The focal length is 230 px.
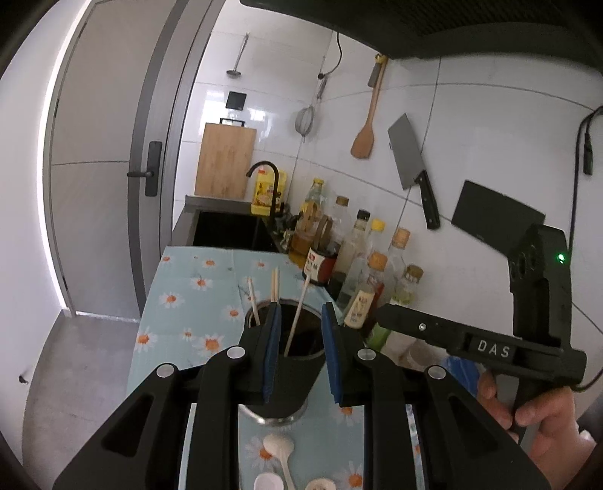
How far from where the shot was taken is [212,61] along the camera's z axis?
764 mm

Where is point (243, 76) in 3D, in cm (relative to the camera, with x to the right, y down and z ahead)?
(-28.3, -83.8, 85.1)

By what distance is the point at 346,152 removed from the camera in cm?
72.3

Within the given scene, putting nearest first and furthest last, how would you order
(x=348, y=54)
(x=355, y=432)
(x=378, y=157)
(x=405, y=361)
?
(x=355, y=432), (x=405, y=361), (x=378, y=157), (x=348, y=54)

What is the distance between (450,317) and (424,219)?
20.8 cm

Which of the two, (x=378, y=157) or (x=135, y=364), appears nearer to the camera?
(x=135, y=364)

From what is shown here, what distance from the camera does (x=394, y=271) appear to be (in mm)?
442

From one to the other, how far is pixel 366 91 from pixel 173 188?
3.185 ft

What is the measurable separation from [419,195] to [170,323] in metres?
0.582

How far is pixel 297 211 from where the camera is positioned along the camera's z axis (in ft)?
3.572

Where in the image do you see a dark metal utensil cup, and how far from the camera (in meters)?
(293, 371), 0.222 meters

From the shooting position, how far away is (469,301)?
32.6 centimetres

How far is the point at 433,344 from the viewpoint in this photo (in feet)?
0.436

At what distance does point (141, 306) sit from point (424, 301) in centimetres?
158.0

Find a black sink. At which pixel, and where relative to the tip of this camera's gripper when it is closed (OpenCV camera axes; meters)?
(230,230), offset (-0.362, -0.142, 0.985)

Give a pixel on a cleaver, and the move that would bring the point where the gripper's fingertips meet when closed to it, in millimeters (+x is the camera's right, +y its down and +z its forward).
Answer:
(412, 170), offset (242, -216, 322)

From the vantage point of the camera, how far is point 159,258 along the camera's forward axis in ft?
3.796

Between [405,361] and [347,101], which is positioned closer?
[405,361]

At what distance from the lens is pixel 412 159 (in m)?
0.449

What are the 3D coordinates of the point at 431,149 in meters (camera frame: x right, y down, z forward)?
(0.276, -0.221, 0.409)
